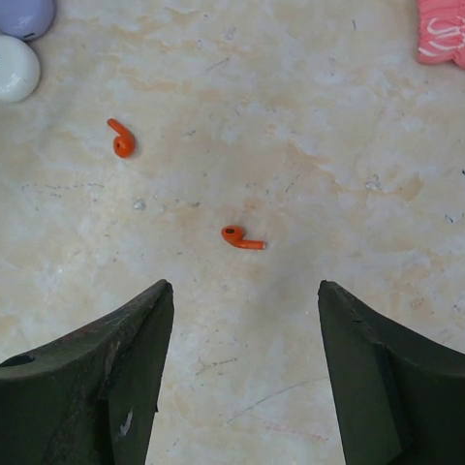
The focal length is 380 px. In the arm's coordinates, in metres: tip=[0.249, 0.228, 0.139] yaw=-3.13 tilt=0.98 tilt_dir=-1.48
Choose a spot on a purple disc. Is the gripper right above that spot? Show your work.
Purple disc: pixel (23, 19)
Spot straight below the gripper: (268, 282)
Error right in the image ~ -0.182 m
Error up in the image ~ 0.192 m
Image right, in the arm's axes = (cos(yaw), sin(yaw)) = (cos(-3.13), sin(-3.13)) = (-1.000, -0.012)
Image up, in the arm's axes = (-sin(yaw), cos(yaw)) = (0.012, -1.000)
Move = error right * image right + error up * image up = -0.182 * (-1.000, -0.012) + 0.192 * (0.012, -1.000) = (0.184, -0.190) m
Target = tip + move = (0.249, 0.228) + (0.184, -0.190) = (0.433, 0.038) m
Distance to move = sqrt(0.184**2 + (-0.190)**2) = 0.264 m
Lined up (within 0.02 m)? 0.264 >= 0.02, so no
